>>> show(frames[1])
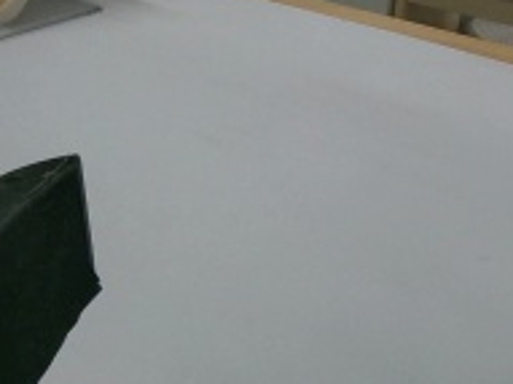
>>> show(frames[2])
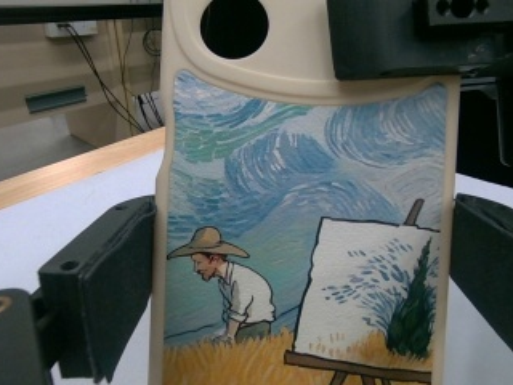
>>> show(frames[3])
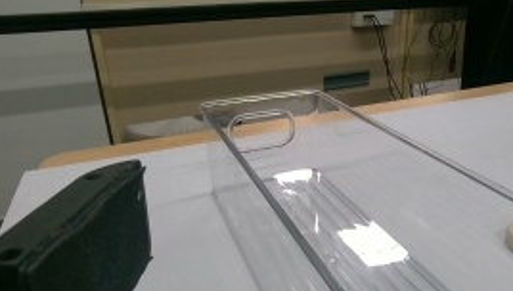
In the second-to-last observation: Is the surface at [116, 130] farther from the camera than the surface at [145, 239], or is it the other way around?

the surface at [116, 130]

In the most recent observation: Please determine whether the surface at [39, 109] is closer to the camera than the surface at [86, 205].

no

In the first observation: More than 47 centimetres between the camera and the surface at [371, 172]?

no

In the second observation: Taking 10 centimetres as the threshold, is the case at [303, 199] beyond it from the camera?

no

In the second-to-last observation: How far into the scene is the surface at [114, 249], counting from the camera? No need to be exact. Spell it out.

seven centimetres

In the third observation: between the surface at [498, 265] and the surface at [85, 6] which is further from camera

the surface at [85, 6]

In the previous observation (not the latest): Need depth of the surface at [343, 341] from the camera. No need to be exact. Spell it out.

eight centimetres

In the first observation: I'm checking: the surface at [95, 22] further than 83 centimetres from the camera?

no

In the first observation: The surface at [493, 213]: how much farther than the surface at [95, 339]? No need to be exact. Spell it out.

six centimetres

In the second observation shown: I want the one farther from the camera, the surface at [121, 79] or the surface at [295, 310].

the surface at [121, 79]

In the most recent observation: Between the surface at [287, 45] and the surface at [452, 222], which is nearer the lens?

the surface at [452, 222]

